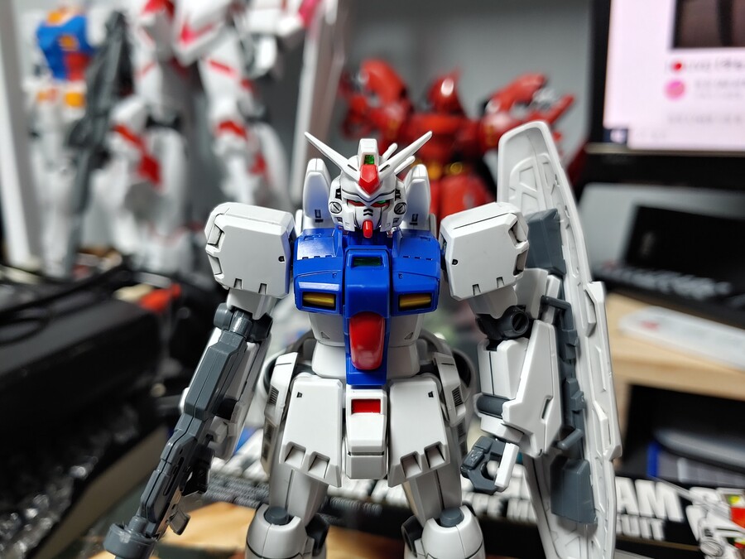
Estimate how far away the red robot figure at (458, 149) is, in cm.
49.5
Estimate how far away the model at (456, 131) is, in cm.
49.5
